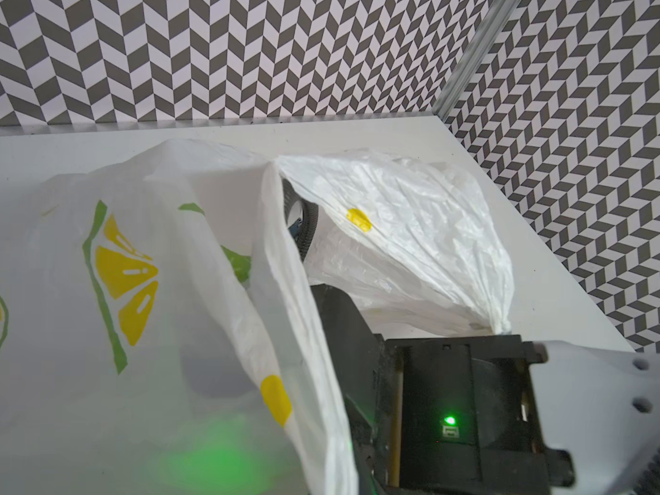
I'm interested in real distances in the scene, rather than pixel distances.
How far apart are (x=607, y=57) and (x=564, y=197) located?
22.6cm

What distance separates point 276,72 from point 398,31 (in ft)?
0.804

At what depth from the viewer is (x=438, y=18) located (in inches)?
24.72

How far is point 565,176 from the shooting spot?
0.645 metres

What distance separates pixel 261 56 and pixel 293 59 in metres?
0.057

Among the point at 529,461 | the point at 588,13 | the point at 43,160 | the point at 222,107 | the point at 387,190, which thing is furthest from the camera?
the point at 588,13

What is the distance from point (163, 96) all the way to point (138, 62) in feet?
0.156

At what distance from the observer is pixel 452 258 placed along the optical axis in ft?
0.504

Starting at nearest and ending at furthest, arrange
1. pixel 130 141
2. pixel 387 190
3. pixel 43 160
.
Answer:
pixel 387 190 < pixel 43 160 < pixel 130 141

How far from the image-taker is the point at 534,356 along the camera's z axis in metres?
0.125

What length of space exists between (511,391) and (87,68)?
0.504m

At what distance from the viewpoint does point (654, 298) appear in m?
0.555

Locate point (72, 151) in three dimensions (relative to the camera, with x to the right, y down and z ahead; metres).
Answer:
(-0.305, -0.105, 0.378)

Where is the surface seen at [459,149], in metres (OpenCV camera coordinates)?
(0.296, -0.206, 0.746)

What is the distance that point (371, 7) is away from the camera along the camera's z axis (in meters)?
0.531

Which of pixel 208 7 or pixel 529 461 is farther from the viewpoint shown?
pixel 208 7

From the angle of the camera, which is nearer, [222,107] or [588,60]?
[222,107]

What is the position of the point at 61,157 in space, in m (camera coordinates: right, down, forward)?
(-0.312, -0.096, 0.369)

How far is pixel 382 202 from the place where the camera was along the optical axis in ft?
0.464

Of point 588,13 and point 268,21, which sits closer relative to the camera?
point 268,21

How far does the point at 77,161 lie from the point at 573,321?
0.770 metres

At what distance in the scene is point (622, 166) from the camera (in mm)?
572

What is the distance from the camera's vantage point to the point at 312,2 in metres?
0.472
